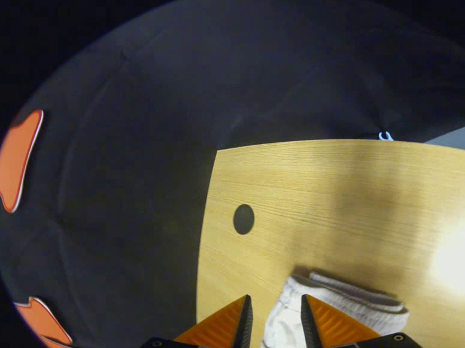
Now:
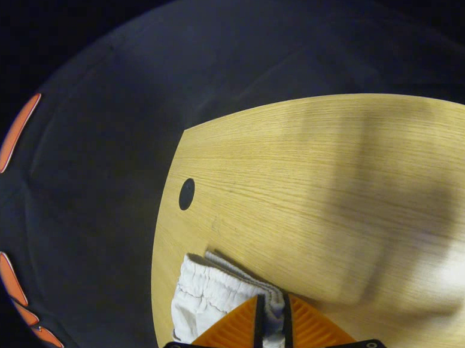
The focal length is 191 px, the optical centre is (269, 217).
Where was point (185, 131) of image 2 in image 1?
[219, 152]
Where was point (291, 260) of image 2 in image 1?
[368, 273]
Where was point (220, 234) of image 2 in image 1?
[297, 256]
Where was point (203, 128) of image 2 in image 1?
[244, 152]
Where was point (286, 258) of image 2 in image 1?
[365, 271]
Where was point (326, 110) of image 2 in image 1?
[384, 154]
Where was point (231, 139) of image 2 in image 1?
[291, 168]
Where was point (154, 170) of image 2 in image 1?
[194, 193]
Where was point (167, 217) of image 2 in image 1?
[217, 240]
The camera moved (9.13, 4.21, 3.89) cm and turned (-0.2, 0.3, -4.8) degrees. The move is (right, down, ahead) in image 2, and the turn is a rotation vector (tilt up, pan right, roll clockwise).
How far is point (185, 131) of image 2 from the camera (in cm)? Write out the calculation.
Same point in image 1: (219, 152)
Lens distortion: too large to triangulate
Depth by eye ≈ 37.6 cm
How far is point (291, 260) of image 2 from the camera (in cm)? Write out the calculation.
Same point in image 1: (368, 273)
Lens distortion: too large to triangulate
Depth by eye ≈ 15.8 cm
